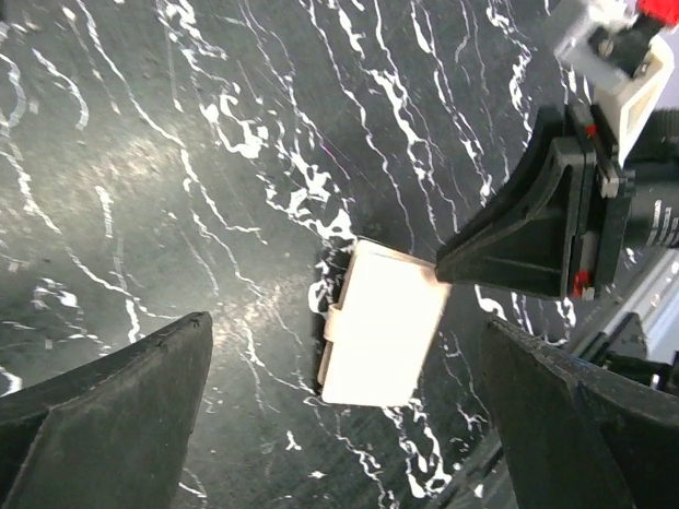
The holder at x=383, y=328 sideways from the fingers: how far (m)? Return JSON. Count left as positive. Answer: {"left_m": -0.024}
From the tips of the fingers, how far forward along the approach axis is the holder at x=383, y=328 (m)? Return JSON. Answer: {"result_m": 0.094}
